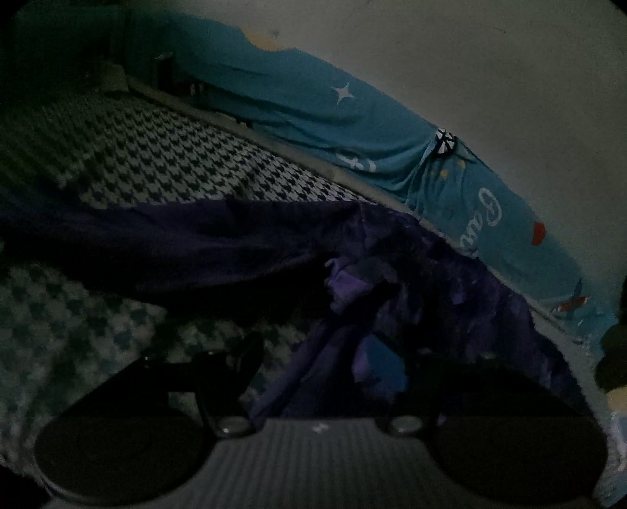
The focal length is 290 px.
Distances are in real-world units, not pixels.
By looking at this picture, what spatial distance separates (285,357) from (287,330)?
0.082 feet

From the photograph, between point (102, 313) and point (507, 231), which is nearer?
point (102, 313)

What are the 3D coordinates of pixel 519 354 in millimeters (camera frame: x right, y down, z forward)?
(314, 129, 375)

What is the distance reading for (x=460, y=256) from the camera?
453 mm

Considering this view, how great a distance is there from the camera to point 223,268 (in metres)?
0.212

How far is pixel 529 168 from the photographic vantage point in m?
0.522

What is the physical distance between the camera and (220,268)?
0.210 meters

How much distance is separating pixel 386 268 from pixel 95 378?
25.0 centimetres

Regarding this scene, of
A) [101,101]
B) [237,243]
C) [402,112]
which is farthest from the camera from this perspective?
[402,112]

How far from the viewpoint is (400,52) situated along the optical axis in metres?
0.430

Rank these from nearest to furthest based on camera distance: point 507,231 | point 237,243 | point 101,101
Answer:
point 237,243 < point 101,101 < point 507,231

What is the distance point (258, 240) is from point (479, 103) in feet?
1.754

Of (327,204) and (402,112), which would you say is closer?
(327,204)

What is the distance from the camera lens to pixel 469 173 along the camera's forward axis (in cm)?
48.0

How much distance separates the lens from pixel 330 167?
0.472 metres

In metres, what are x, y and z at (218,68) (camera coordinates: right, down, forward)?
(-0.176, -0.354, 0.400)

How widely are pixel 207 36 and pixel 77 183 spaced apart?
0.372 meters

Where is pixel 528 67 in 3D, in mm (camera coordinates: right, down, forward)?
(441, -432, 385)

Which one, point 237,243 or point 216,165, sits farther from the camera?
point 216,165

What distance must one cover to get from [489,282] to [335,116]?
0.396m

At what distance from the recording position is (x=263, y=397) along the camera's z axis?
0.179 meters

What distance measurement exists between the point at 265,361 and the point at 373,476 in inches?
6.68

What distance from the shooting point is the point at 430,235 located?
43.2 centimetres
